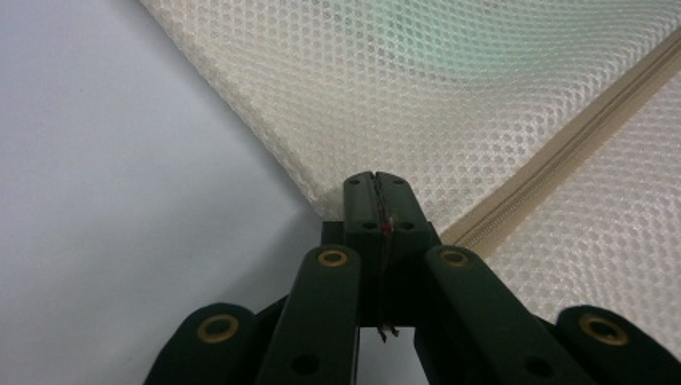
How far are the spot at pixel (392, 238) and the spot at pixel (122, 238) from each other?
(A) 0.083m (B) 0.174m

A

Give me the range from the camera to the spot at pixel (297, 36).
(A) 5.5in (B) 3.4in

A

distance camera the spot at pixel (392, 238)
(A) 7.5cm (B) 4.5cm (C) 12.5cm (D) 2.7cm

A

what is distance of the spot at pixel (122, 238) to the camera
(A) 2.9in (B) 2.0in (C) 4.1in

C

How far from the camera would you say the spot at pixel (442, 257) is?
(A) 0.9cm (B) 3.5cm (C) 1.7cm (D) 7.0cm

D

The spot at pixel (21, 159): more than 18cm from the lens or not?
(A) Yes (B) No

B

